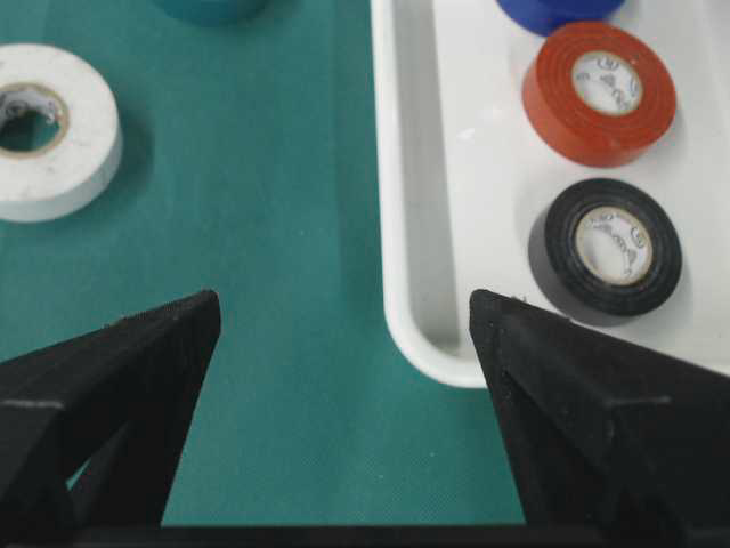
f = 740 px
Does the surface at (x=700, y=279) sit beyond the 15 centimetres mark from the camera? Yes or no?
yes

The surface at (x=501, y=246) from the surface at (x=633, y=450), distance (cm)?
26.1 centimetres

Who's farther from the camera here, the surface at (x=18, y=363) or the surface at (x=501, y=246)?
the surface at (x=501, y=246)

